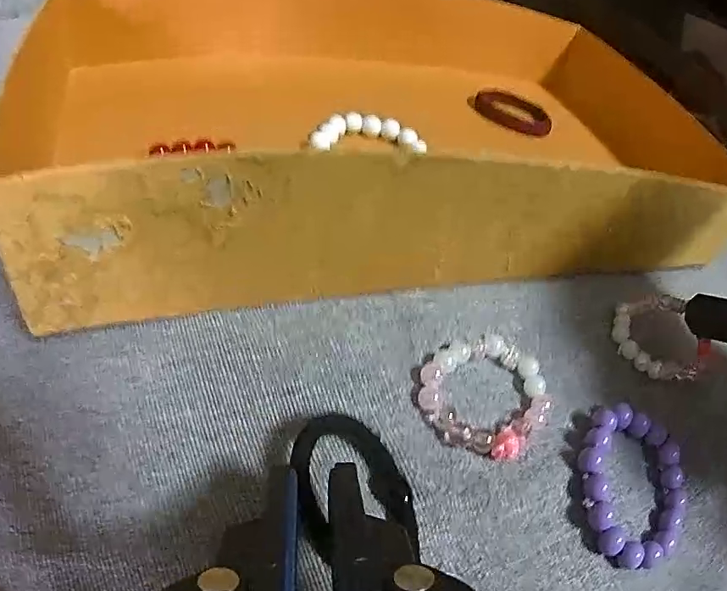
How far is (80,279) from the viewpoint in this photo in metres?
0.13

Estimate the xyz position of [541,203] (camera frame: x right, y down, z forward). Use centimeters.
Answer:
(6.4, -3.3, 17.6)

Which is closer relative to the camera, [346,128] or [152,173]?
[152,173]

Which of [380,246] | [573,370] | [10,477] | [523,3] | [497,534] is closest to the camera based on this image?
[10,477]

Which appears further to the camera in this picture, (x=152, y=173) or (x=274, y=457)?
(x=274, y=457)

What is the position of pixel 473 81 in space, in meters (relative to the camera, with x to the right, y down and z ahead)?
(0.080, -0.152, 0.343)

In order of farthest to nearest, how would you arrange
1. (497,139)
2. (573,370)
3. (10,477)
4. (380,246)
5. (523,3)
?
(523,3), (497,139), (573,370), (380,246), (10,477)

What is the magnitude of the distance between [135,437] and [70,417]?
22 mm

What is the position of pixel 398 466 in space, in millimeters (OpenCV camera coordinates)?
(11, 50, 146)

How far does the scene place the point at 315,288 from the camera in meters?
0.17

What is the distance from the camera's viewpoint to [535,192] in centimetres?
16.9

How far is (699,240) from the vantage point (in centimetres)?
24.7

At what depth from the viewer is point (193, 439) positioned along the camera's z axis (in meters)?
0.14

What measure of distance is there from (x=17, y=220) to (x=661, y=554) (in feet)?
0.71

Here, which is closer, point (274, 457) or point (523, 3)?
point (274, 457)

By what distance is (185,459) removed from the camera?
5.24 inches

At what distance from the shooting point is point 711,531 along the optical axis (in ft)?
0.51

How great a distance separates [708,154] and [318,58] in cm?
25.8

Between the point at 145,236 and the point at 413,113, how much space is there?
0.20 meters

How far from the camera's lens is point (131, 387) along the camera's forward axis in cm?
14.3

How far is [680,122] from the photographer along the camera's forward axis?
0.29 metres

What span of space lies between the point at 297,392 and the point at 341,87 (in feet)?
0.65

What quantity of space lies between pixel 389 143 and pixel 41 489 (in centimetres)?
20.9
